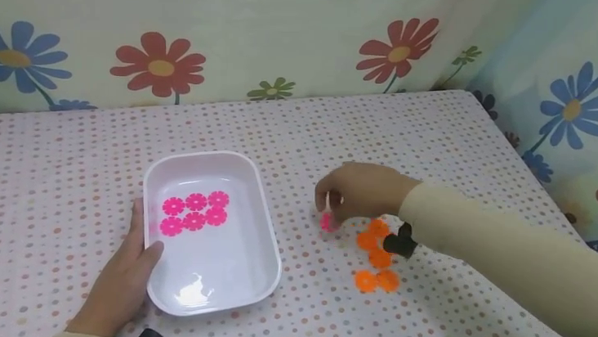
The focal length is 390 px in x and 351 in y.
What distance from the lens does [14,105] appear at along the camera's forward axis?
629 mm

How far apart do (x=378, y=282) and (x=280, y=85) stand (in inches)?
16.31

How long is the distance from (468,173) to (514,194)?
86mm

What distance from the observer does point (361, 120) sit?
2.523ft

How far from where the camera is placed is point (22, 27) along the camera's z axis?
1.598 feet

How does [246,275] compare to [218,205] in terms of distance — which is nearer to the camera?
[246,275]

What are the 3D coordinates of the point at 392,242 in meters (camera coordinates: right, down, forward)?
(0.113, 0.099, 0.490)

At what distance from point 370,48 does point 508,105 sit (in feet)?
1.241

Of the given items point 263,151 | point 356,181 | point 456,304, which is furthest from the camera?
point 263,151

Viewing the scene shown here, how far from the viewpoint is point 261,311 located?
0.528 m

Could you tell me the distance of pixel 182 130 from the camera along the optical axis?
2.233 feet

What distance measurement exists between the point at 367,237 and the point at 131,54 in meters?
0.483

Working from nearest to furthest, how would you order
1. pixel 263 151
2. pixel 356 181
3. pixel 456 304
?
pixel 356 181
pixel 456 304
pixel 263 151

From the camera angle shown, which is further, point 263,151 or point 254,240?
point 263,151

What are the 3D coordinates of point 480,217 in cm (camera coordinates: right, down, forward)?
(17.3, 5.2, 38.9)

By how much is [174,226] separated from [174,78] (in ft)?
0.917

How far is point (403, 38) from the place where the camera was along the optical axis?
68.1 cm

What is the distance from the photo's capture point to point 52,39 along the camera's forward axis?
51.6cm

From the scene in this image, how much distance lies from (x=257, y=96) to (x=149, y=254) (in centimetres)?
39.6

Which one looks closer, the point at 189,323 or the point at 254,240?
the point at 189,323

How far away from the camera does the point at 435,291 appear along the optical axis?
58.3cm

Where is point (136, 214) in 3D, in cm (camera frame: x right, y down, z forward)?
(-21.5, 6.7, 50.7)

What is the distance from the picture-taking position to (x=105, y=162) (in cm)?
61.8
